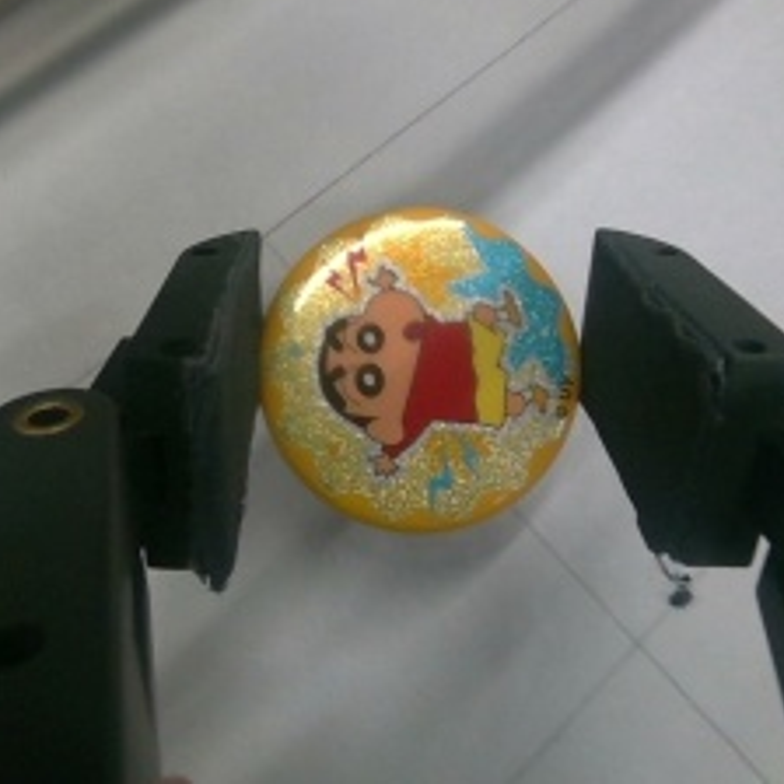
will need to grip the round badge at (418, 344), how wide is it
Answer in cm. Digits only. 4.2
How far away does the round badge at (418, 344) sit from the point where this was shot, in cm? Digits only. 9.9
